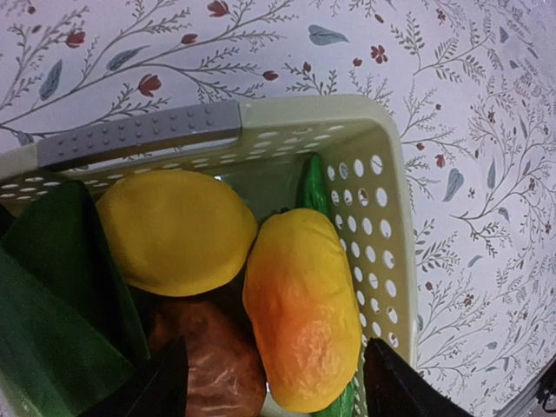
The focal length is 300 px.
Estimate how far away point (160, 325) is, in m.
0.136
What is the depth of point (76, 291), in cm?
8.2
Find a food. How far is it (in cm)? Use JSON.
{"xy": [300, 304], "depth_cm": 12.5}
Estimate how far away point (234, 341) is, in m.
0.138
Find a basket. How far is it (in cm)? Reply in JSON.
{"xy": [186, 134], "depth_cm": 9.7}
